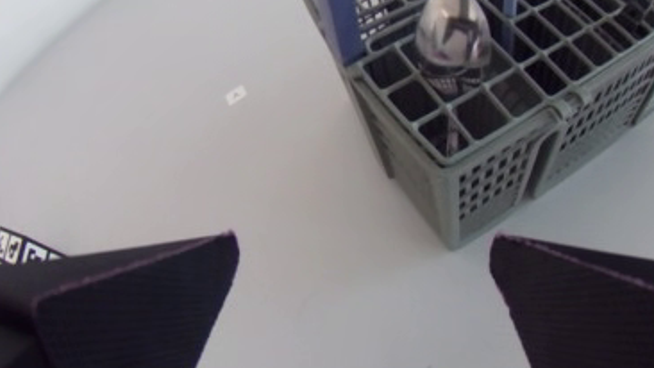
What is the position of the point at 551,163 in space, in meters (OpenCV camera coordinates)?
(0.114, -0.009, 0.184)

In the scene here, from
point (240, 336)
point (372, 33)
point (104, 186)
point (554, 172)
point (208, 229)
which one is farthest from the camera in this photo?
point (104, 186)

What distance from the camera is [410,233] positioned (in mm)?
246

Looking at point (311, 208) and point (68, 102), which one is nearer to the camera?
point (311, 208)

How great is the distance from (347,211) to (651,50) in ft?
0.657

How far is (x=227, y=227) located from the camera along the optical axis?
0.939 ft

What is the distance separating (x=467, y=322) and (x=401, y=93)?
140 mm

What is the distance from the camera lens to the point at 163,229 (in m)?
0.303

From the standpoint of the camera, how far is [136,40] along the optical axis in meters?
0.436

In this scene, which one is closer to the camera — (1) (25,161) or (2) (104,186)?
(2) (104,186)

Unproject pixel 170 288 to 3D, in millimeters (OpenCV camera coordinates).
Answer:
(-32, 22, 77)

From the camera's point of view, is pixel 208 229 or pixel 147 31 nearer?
pixel 208 229

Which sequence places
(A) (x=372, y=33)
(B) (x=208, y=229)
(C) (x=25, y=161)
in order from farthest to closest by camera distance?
(C) (x=25, y=161) → (B) (x=208, y=229) → (A) (x=372, y=33)

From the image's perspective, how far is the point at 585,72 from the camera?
133 millimetres

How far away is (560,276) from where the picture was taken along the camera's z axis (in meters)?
0.071

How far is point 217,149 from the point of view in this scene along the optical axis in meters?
0.320

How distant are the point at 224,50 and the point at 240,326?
0.834ft

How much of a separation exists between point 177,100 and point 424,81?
28.1 centimetres

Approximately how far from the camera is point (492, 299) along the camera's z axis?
0.702ft

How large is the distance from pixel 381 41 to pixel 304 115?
0.150 metres

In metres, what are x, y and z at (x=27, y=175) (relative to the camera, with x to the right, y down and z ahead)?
(-0.370, 0.001, 0.400)

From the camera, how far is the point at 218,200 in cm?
29.8

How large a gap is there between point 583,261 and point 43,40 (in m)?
0.740
